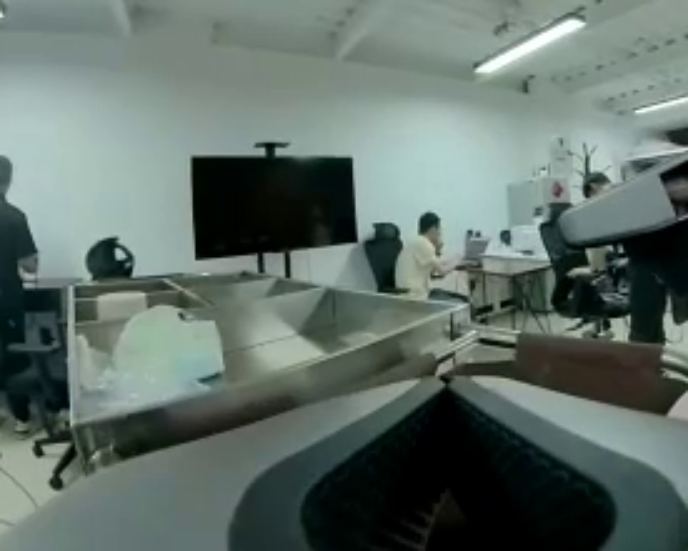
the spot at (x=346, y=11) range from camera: 9 ft
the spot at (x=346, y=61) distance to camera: 11 ft
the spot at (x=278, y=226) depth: 9 ft
